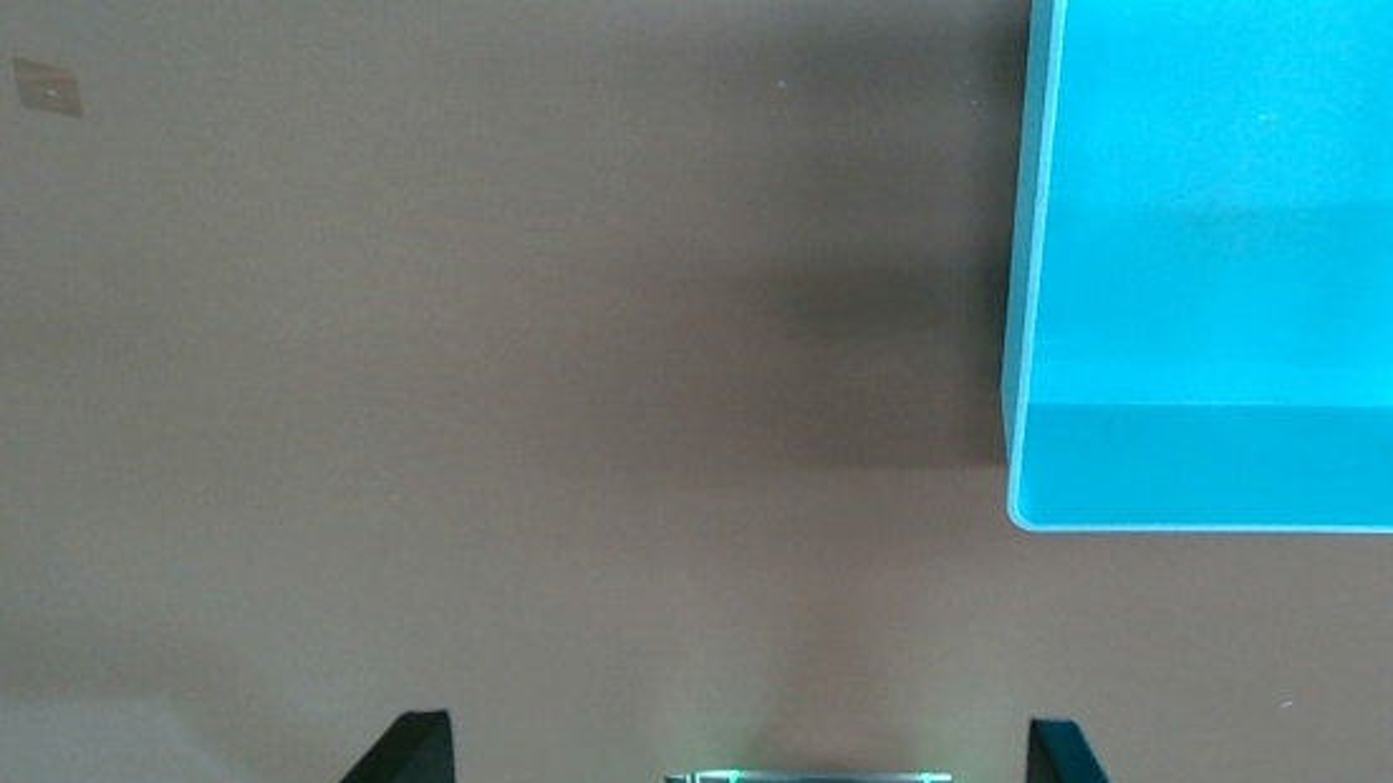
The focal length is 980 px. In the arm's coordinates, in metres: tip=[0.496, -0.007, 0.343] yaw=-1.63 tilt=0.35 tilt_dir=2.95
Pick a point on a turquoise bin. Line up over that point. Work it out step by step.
Turquoise bin: pixel (1316, 276)
Where the gripper would land: (816, 191)
Gap right in the picture ≈ 0.247 m
Gap up in the picture ≈ -0.040 m
Picture right, in the arm's axes = (cos(yaw), sin(yaw)) = (cos(-1.63), sin(-1.63)) = (-0.059, -0.998)
Picture up, in the arm's axes = (-sin(yaw), cos(yaw)) = (0.998, -0.059)
Move = gap right × picture right + gap up × picture up = 0.247 × (-0.059, -0.998) + (-0.040) × (0.998, -0.059) = (-0.054, -0.244) m
Target = tip + move = (0.496, -0.007) + (-0.054, -0.244) = (0.442, -0.251) m
Length of the move = √((-0.054)² + (-0.244)²) = 0.250 m
Lined up before the move (within 0.02 m)? 0.250 ≥ 0.02, so no
